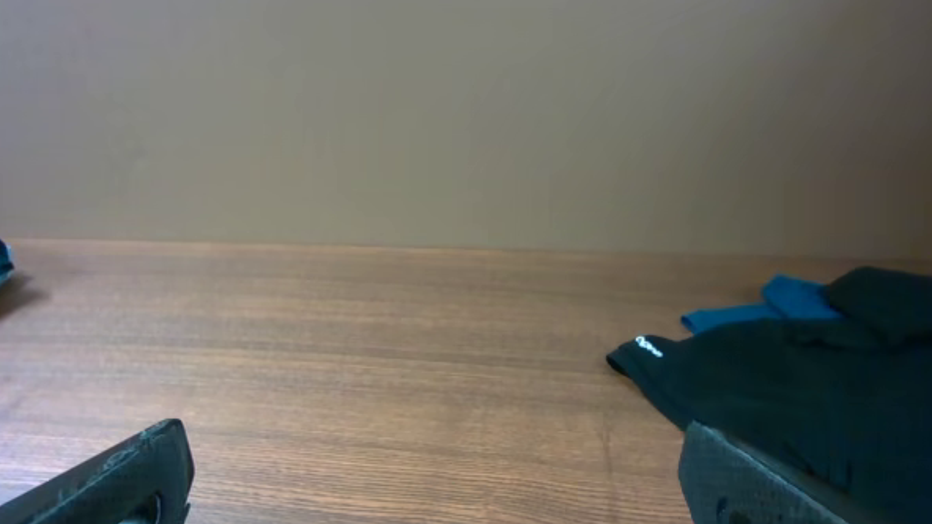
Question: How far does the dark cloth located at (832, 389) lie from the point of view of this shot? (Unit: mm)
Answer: 376 millimeters.

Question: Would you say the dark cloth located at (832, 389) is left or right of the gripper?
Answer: Right.

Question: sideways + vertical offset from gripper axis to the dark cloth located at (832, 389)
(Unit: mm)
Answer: Right: 285 millimeters, then down: 173 millimeters.

